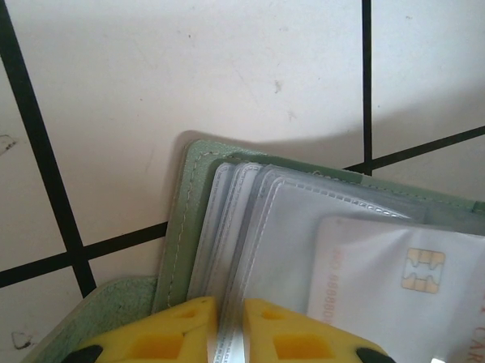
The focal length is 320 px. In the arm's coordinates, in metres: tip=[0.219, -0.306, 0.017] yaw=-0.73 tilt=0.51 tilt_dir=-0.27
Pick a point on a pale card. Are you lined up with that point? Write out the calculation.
Pale card: at (404, 300)
Where the gripper would land: (228, 313)
Gap right in the picture ≈ 0.045 m
Gap up in the picture ≈ 0.004 m
Picture right, in the arm's axes = (cos(yaw), sin(yaw)) = (cos(-0.73), sin(-0.73)) = (0.745, -0.667)
Picture up, in the arm's axes = (-sin(yaw), cos(yaw)) = (0.667, 0.745)
Move = gap right · picture right + gap up · picture up = 0.045 · (0.745, -0.667) + 0.004 · (0.667, 0.745) = (0.036, -0.027) m
New position = tip + move = (0.219, -0.306) + (0.036, -0.027) = (0.255, -0.333) m
Length of the move = √(0.036² + (-0.027)²) = 0.045 m
Lined up (within 0.02 m)? 0.045 ≥ 0.02, so no
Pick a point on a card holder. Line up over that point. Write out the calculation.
Card holder: at (178, 235)
Where the gripper would land: (228, 313)
Gap right in the picture ≈ -0.012 m
Gap up in the picture ≈ 0.024 m
Picture right, in the arm's axes = (cos(yaw), sin(yaw)) = (cos(-0.73), sin(-0.73)) = (0.745, -0.667)
Picture up, in the arm's axes = (-sin(yaw), cos(yaw)) = (0.667, 0.745)
Move = gap right · picture right + gap up · picture up = -0.012 · (0.745, -0.667) + 0.024 · (0.667, 0.745) = (0.007, 0.026) m
New position = tip + move = (0.219, -0.306) + (0.007, 0.026) = (0.226, -0.280) m
Length of the move = √(0.007² + 0.026²) = 0.027 m
Already lined up (within 0.02 m)? 0.027 ≥ 0.02, so no
